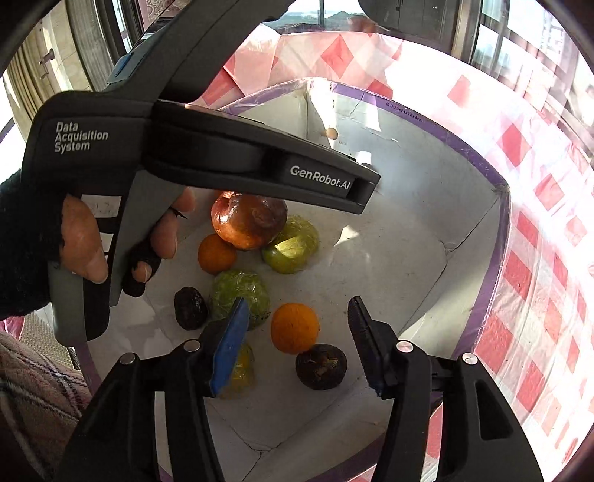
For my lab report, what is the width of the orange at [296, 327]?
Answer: approximately 3.8 cm
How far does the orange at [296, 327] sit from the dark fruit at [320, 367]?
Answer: approximately 3.8 cm
